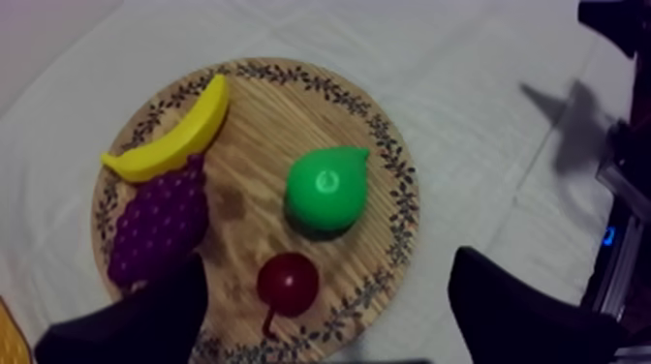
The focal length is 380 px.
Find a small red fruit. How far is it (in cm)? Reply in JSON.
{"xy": [288, 284], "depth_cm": 28.2}
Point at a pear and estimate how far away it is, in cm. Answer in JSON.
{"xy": [325, 189], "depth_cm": 29.8}
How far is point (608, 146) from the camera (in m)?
0.39
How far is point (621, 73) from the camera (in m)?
0.47
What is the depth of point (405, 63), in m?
0.44
